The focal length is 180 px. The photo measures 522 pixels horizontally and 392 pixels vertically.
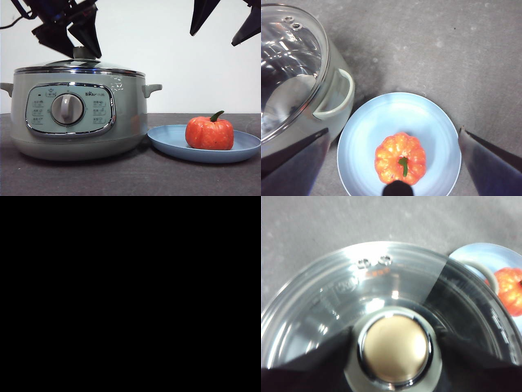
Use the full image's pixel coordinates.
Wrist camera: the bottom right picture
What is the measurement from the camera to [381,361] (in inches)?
4.08

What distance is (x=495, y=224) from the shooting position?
430mm

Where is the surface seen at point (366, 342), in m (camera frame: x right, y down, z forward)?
(-0.016, 0.028, 0.108)

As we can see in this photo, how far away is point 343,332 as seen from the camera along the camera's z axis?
0.12 m

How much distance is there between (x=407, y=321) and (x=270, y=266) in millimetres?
348

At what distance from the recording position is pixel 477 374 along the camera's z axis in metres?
0.08

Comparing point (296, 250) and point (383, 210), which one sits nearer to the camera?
point (296, 250)

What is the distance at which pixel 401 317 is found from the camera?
11.7 cm

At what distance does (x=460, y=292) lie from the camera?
204 mm

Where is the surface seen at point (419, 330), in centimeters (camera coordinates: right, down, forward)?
(1.6, 2.2, 11.4)

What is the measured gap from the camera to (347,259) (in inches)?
7.95

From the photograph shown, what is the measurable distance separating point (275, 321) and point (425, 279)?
16.0cm

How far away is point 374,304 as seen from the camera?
23.6 centimetres

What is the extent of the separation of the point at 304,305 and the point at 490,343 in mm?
194

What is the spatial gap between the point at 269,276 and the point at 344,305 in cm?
21.0

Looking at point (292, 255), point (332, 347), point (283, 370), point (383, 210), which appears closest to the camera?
point (283, 370)

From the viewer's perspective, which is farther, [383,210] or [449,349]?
[383,210]
